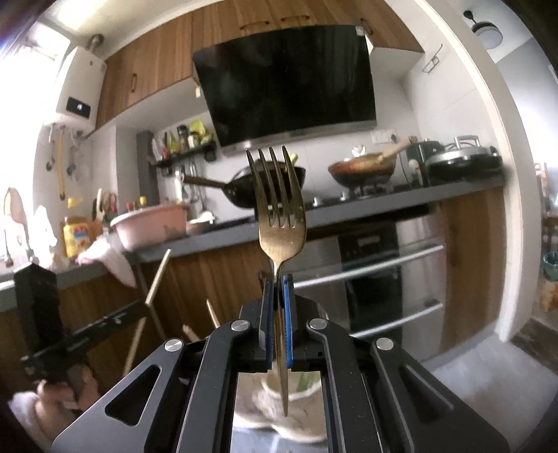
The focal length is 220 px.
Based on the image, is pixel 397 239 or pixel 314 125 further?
pixel 314 125

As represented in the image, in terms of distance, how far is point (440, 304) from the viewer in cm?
55.5

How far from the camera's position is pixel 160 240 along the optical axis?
2.016 ft

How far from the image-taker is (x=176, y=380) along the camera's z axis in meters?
0.051

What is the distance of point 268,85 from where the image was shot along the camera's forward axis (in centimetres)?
90.5

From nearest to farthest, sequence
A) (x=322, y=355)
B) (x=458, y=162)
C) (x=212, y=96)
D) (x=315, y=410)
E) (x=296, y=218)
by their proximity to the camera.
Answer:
(x=322, y=355)
(x=296, y=218)
(x=315, y=410)
(x=458, y=162)
(x=212, y=96)

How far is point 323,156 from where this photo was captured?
1140mm

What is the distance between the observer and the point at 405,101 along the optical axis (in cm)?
106.1

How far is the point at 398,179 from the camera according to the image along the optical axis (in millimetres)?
1041

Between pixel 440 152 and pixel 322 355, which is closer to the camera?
pixel 322 355

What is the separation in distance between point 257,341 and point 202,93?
1.197 metres

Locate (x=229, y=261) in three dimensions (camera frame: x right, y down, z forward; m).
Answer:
(-0.149, 0.092, 0.626)

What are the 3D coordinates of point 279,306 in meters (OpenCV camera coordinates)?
(0.000, 0.039, 0.106)

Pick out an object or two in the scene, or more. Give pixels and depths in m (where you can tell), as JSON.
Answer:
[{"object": "stainless oven", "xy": [390, 278], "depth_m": 0.597}, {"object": "brass-coloured fork", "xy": [279, 208]}, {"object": "blurry white cup", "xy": [293, 404], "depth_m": 0.173}]

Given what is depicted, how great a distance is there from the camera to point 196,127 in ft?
3.440

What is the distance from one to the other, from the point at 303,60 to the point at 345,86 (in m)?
0.262

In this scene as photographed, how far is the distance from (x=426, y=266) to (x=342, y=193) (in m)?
0.657

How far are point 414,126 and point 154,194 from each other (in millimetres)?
1712
